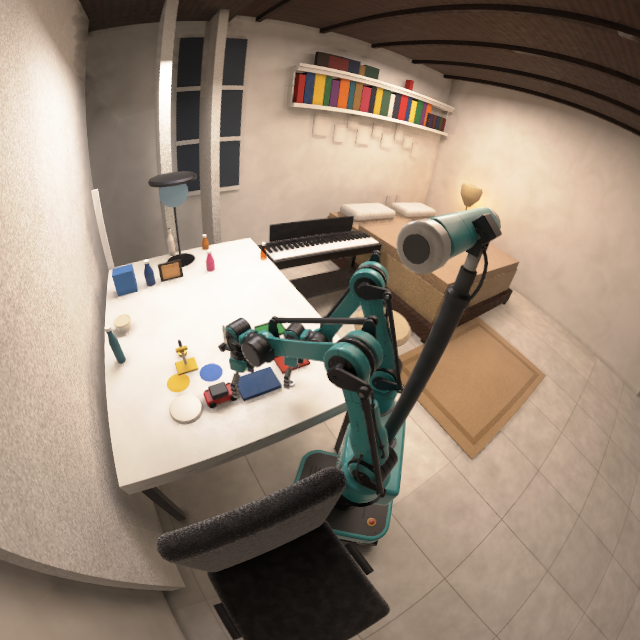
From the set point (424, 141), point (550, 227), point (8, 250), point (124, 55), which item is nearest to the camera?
point (8, 250)

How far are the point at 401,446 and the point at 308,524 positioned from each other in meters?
0.423

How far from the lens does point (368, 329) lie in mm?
615

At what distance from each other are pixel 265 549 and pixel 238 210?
3.477 m

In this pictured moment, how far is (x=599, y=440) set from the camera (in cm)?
188.7

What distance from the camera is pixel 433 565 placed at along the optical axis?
4.059 feet

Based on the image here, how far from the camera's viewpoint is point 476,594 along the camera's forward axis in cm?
104.9

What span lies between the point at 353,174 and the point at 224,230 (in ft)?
6.572

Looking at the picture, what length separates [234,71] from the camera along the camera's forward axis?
2.269 meters

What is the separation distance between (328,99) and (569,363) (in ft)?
14.367

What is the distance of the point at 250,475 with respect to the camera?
1632 millimetres

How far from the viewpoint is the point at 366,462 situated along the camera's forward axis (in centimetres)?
69.8

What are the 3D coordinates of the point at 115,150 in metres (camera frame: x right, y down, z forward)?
(-2.080, -1.724, 2.175)

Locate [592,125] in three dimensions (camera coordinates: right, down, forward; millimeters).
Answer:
(3523, -2515, 2065)

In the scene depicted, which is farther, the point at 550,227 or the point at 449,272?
the point at 550,227

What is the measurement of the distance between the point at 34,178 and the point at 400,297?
9.844 feet

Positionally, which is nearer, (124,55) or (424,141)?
(124,55)

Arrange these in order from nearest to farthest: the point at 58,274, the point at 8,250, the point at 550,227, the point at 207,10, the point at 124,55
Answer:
the point at 8,250, the point at 58,274, the point at 207,10, the point at 124,55, the point at 550,227

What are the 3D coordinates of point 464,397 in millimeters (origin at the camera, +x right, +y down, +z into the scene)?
(1228, 659, 2266)

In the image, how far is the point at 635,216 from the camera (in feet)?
6.612

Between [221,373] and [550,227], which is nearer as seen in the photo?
[221,373]

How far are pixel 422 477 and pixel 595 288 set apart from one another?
3573 mm

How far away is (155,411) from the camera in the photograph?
1.071 m
